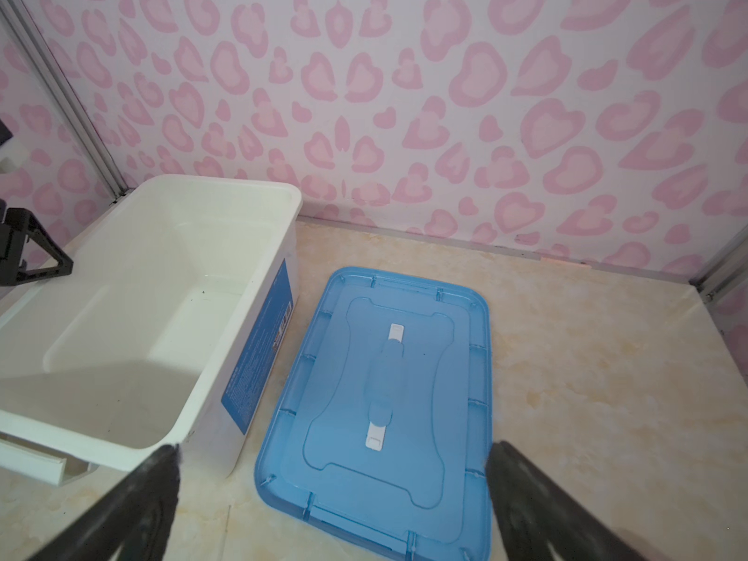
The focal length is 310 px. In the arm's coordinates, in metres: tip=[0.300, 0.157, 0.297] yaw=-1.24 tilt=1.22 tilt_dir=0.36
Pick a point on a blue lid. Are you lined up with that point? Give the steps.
Blue lid: pixel (381, 388)
Going straight down, the gripper lands at: (354, 554)
Offset right in the picture ~ 0.043 m
Offset up in the picture ~ 0.154 m
Picture right, in the arm's axes = (cos(yaw), sin(yaw)) = (cos(-1.24), sin(-1.24)) = (0.325, -0.946)
Picture up, in the arm's axes = (-sin(yaw), cos(yaw)) = (0.946, 0.325)
Move = offset right * picture right + offset up * picture up = 0.043 * (0.325, -0.946) + 0.154 * (0.946, 0.325) = (0.160, 0.009) m
New position = tip + move = (0.300, 0.157) + (0.160, 0.009) = (0.460, 0.166) m
Distance to move = sqrt(0.160**2 + 0.009**2) = 0.160 m
Lined up (within 0.02 m)? 0.160 >= 0.02, so no
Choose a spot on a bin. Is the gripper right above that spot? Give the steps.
Bin: pixel (226, 187)
Going straight down, the gripper lands at: (354, 554)
Offset right in the picture ~ -0.150 m
Offset up in the picture ~ 0.357 m
Picture right, in the arm's axes = (cos(yaw), sin(yaw)) = (cos(-1.24), sin(-1.24)) = (0.325, -0.946)
Picture up, in the arm's axes = (-sin(yaw), cos(yaw)) = (0.946, 0.325)
Move = offset right * picture right + offset up * picture up = -0.150 * (0.325, -0.946) + 0.357 * (0.946, 0.325) = (0.289, 0.258) m
New position = tip + move = (0.300, 0.157) + (0.289, 0.258) = (0.589, 0.415) m
Distance to move = sqrt(0.289**2 + 0.258**2) = 0.387 m
Lined up (within 0.02 m)? 0.387 >= 0.02, so no
